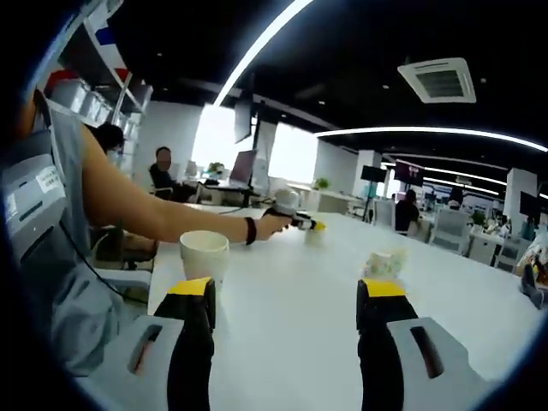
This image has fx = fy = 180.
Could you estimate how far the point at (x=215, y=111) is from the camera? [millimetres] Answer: about 4336 mm
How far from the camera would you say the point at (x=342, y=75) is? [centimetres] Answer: about 244.2 cm
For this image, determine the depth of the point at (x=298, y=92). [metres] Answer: about 3.491 m
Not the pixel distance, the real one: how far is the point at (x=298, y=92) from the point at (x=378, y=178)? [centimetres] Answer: about 262.6 cm
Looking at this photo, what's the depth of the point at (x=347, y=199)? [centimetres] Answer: about 379.8 cm
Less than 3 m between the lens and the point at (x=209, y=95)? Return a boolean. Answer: false
